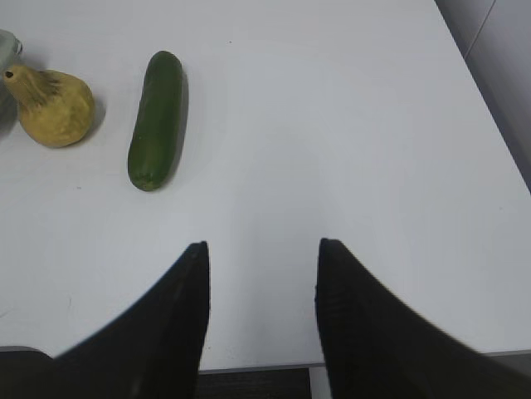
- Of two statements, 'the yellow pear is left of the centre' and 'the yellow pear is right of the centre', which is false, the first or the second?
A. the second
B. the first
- A
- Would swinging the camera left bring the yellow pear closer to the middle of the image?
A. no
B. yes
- B
